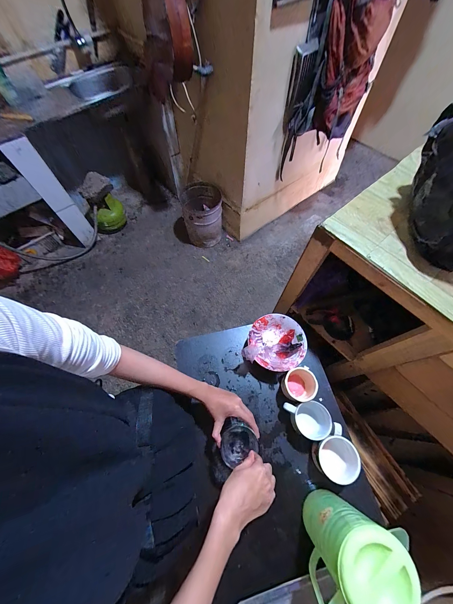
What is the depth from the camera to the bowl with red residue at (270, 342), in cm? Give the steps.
Opposite edges: (242, 349), (307, 349)
Real size across the view ≈ 17.9 cm
Size in pixels = 307 - 242 = 65 px
Focal length ≈ 220 px
Depth = focal length × real size / size in pixels = 220 × 17.9 / 65 = 60.6 cm
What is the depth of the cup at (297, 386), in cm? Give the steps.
Opposite edges: (280, 384), (318, 384)
Real size across the view ≈ 9.5 cm
Size in pixels = 318 - 280 = 38 px
Depth = focal length × real size / size in pixels = 220 × 9.5 / 38 = 55.0 cm
